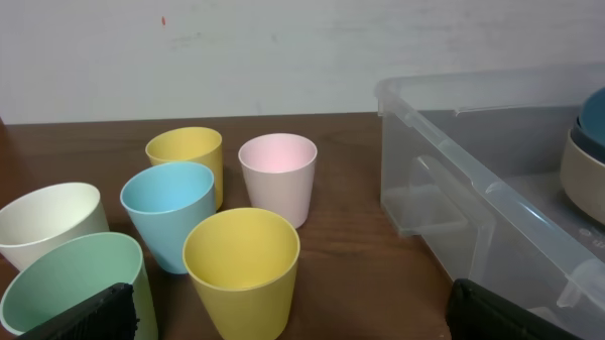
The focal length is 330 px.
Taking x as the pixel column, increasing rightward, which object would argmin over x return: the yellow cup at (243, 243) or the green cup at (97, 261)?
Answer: the green cup
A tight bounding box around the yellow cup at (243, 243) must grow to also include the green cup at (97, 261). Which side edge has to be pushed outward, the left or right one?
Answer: left
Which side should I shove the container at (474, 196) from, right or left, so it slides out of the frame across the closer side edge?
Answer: left
